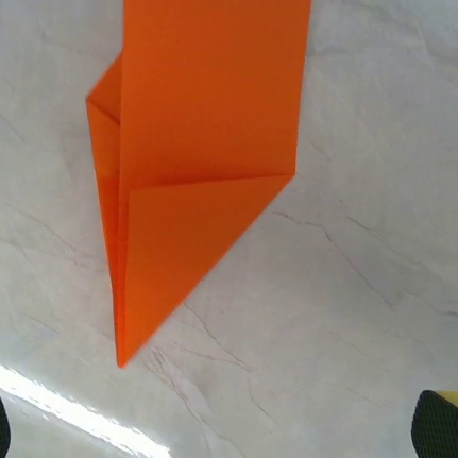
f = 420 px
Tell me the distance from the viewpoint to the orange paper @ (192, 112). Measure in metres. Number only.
0.207
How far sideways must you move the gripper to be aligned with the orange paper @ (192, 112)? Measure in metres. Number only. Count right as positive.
-0.007
